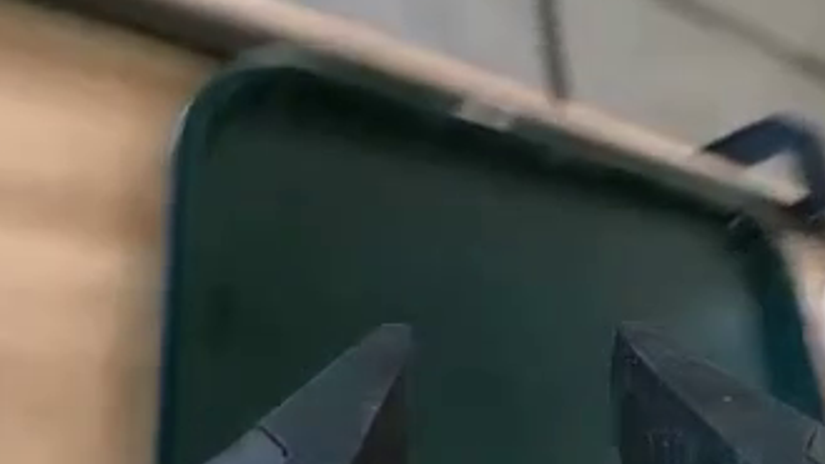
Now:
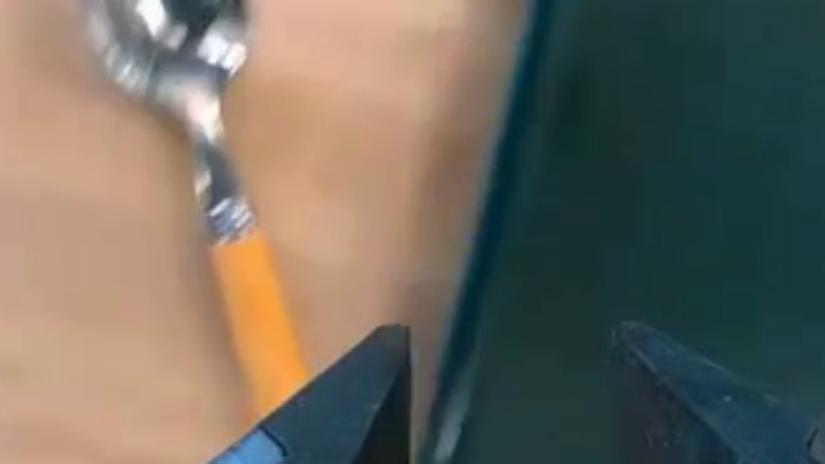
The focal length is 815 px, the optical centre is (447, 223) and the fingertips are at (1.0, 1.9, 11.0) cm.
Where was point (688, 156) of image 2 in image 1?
[323, 335]
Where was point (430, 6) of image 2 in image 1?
[90, 270]
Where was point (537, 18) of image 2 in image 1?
[174, 251]
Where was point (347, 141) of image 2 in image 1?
[34, 391]
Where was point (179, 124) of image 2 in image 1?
out of view
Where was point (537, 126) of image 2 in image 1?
[192, 338]
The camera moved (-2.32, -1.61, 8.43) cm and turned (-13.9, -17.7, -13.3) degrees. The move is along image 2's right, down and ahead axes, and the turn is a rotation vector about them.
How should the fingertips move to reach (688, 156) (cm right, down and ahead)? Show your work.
Match in image 1: (323, 335)
Lens distortion: small
Without the rotation = (323, 335) rotated by (13.9, 17.7, 13.3) degrees = (576, 134)
Parallax in x = 576 - 688 = -112 px
Pixels from centre = 576 - 447 = 129 px
Depth = (focal length * move right - pixels from centre * move ahead) / parallax = (815 * (-2.32) - 129 * 8.43) / (-112) = (-1890.8 - 1087.47) / (-112) = -2978.27 / (-112) = 26.6 cm
Right of the camera = (x - centre x) * depth / focal length = (688 - 447) * 26.6 / 815 = 7.9 cm
Down from the camera = (y - centre y) * depth / focal length = (156 - 223) * 26.6 / 815 = -2.2 cm
From the fingertips = (right, down, depth) - fingertips = (7.9, -2.2, 26.6) - (1.0, 1.9, 11.0) = (6.9, -4.1, 15.6) cm
Between the fingers? no
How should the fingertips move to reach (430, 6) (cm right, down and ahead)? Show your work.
Match in image 1: (90, 270)
Lens distortion: small
Without the rotation = (90, 270) rotated by (13.9, 17.7, 13.3) degrees = (377, 24)
Parallax in x = 377 - 430 = -53 px
Pixels from centre = 377 - 447 = -70 px
Depth = (focal length * move right - pixels from centre * move ahead) / parallax = (815 * (-2.32) - (-70) * 8.43) / (-53) = (-1890.8 - (-590.1)) / (-53) = -1300.7 / (-53) = 24.5 cm
Right of the camera = (x - centre x) * depth / focal length = (430 - 447) * 24.5 / 815 = -0.5 cm
Down from the camera = (y - centre y) * depth / focal length = (6 - 223) * 24.5 / 815 = -6.5 cm
From the fingertips = (right, down, depth) - fingertips = (-0.5, -6.5, 24.5) - (1.0, 1.9, 11.0) = (-1.5, -8.4, 13.5) cm
Between the fingers? no
